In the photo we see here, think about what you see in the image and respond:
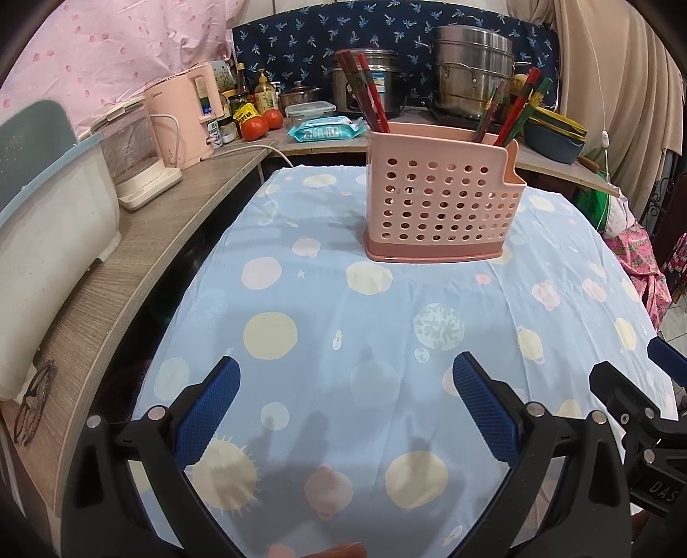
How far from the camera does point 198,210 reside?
0.343 meters

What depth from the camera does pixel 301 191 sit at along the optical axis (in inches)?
16.76

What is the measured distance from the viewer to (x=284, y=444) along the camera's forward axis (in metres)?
0.169

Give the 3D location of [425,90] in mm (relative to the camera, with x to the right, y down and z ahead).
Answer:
(359, -827, 908)

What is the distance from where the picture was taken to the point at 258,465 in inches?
6.11

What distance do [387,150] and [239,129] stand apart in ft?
2.395

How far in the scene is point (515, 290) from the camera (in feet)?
0.849

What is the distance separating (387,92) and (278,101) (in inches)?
17.79

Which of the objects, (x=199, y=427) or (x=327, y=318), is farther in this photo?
(x=327, y=318)

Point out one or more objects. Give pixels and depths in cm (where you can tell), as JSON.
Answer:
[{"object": "pink perforated utensil holder", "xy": [442, 202], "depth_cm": 25.1}, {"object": "white bin", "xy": [47, 232]}, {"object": "pink kettle", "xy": [185, 116], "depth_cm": 44.3}, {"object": "blue dotted tablecloth", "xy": [344, 326], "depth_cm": 24.3}, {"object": "rice cooker", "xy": [391, 98], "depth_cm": 73.9}, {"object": "wooden counter", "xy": [129, 258], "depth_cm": 27.4}]

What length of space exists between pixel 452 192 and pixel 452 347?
15.0cm

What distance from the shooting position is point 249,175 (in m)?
0.523

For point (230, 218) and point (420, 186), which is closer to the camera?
point (420, 186)

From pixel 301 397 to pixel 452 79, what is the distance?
2.859 ft

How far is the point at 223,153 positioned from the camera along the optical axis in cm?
52.2

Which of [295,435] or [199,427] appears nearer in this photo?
[199,427]

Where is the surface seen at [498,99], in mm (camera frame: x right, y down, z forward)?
(177, -206, 213)

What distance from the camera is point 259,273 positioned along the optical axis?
0.966 feet
